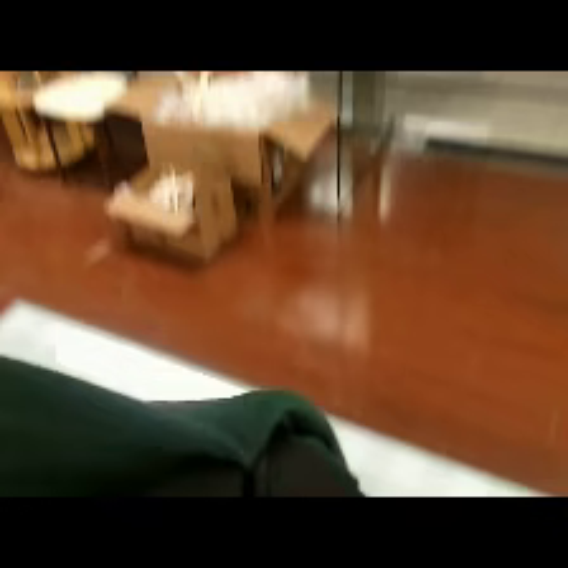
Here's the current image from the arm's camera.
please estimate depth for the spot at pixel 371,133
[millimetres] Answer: 1696 mm
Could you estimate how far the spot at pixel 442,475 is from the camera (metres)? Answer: 0.764 m
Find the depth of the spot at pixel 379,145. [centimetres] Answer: 171.7 cm
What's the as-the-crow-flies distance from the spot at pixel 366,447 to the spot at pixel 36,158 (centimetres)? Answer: 160.3 cm
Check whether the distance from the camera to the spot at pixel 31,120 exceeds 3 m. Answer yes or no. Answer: No
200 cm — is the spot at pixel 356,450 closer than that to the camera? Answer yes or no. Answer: Yes
